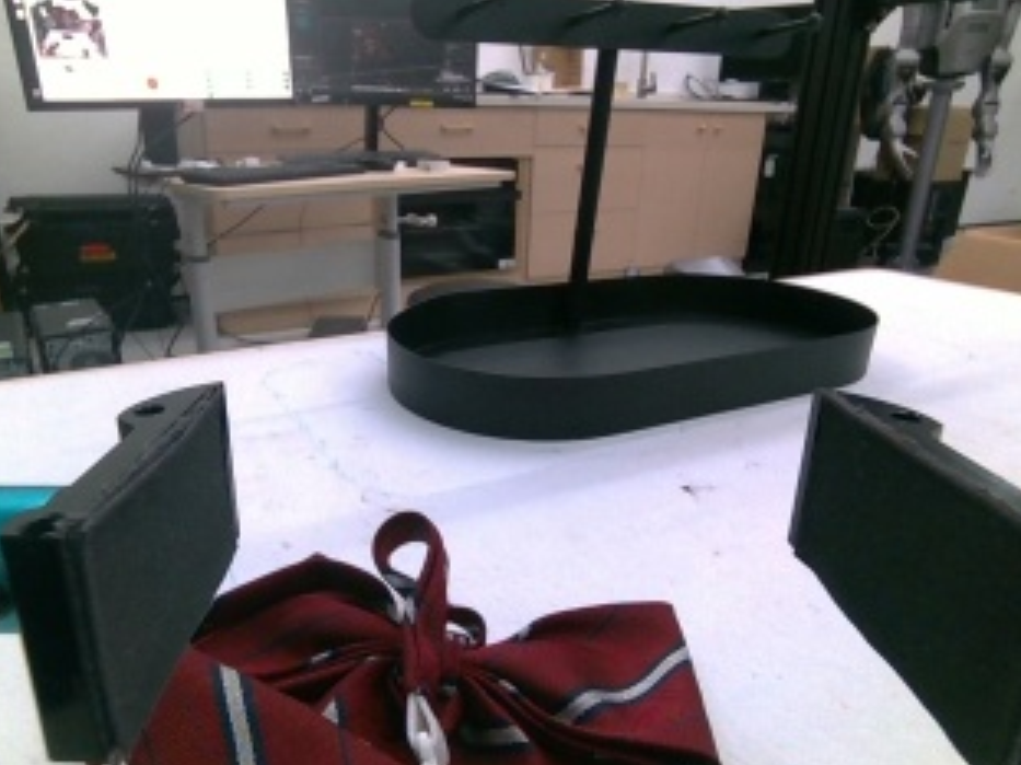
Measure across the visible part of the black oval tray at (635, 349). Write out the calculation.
True size ~ 25.5 cm
Edge pixels: (388, 376), (872, 336)
Apparent size = sqrt((872 - 388)**2 + (376 - 336)**2) = 486 px
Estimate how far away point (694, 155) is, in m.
3.344
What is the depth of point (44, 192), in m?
2.738
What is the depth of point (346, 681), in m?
0.158
